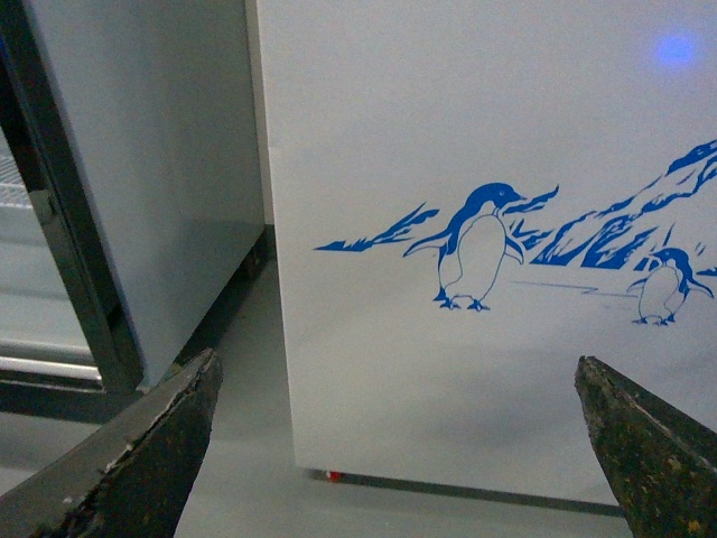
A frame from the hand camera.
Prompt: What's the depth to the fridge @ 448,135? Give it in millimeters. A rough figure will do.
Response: 330 mm.

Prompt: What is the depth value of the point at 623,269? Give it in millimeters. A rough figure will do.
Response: The point at 623,269 sits about 373 mm away.

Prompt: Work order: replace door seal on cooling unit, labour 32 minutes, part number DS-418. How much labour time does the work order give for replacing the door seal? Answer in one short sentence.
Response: The work order gives 32 minutes of labour.

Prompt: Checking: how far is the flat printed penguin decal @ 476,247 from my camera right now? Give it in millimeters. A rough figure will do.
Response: 376 mm from the camera.

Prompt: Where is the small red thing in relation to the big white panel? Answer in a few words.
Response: Under its bottom edge

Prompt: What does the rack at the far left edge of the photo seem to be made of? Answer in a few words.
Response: Metal wire, it seems

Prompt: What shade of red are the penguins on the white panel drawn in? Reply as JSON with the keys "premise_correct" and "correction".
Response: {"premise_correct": false, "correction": "The penguins are drawn in blue, not red."}

